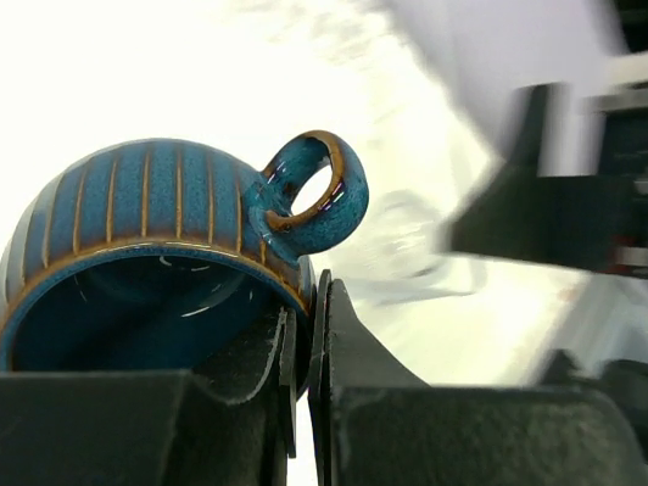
> What depth would a depth sensor at the camera report for the surface at x=124, y=291? Give it in centimeters.
15.9
> I want the one farther from the camera, the surface at x=598, y=123 or the surface at x=51, y=31.
surface at x=51, y=31
> Report the depth value at the surface at x=94, y=135. Give it in centimeters.
42.0
> Please identify which of the surface at x=132, y=473 and the surface at x=73, y=156 is nearest the camera.
surface at x=132, y=473
> Is it more than 20 cm from the camera to the surface at x=424, y=262? Answer yes or no.
Yes.
> Give me the direct distance from the surface at x=51, y=31 to the surface at x=124, y=291. Give it in centimeters.
39.6
